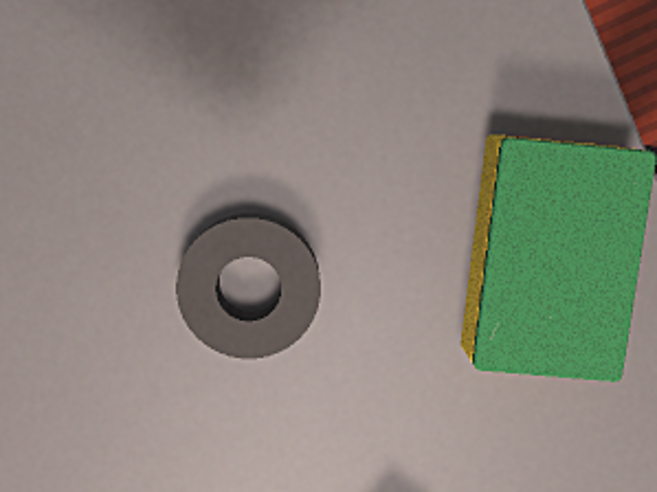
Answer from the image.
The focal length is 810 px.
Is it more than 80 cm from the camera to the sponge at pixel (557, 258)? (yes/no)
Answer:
no
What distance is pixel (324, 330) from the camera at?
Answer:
about 42.1 cm
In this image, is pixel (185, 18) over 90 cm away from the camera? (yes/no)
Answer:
no
